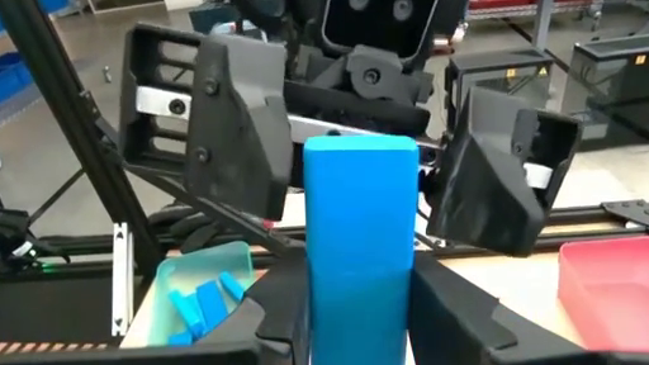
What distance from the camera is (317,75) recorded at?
0.554 feet

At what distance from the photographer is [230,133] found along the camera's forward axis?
134mm

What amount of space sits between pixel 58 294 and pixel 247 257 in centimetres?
32.8

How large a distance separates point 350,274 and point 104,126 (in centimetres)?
50.8

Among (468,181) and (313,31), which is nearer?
(468,181)

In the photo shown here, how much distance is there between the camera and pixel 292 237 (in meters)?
0.629

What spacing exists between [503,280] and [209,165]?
50.6cm

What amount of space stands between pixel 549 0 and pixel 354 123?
3210 mm

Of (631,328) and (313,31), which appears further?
(631,328)

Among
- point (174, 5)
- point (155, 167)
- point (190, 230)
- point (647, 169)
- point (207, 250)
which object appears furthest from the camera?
point (174, 5)

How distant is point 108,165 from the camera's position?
521 mm

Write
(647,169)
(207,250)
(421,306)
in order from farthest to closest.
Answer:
(647,169) → (207,250) → (421,306)

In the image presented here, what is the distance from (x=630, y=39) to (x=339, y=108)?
8.592 ft

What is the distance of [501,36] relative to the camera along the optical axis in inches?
146.88

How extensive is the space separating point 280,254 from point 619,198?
524 millimetres

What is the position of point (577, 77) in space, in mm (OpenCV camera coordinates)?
(1375, -569, 2215)

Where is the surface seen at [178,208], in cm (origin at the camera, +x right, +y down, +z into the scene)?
(-24.4, 4.4, 67.8)

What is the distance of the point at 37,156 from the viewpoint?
3.132 metres

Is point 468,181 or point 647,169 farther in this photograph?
point 647,169

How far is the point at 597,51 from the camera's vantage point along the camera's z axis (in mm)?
2063

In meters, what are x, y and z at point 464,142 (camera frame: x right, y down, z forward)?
(0.048, -0.014, 0.140)

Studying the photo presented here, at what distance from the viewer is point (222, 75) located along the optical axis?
0.439ft

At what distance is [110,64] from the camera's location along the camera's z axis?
14.414 ft
